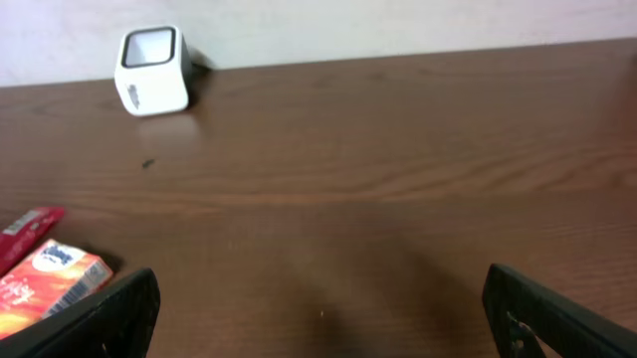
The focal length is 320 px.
> If a background remover erased everything farther away than the nearer of the white barcode scanner and the small orange packet at (61, 273), would the white barcode scanner survive?
no
> In a coordinate system for this image where y increases upward, would the white barcode scanner get a higher y value than the small orange packet at (61, 273)?
yes
> If the camera may only move in a straight line, which of the white barcode scanner or the small orange packet at (61, 273) is the shorter trip to bump?
the small orange packet
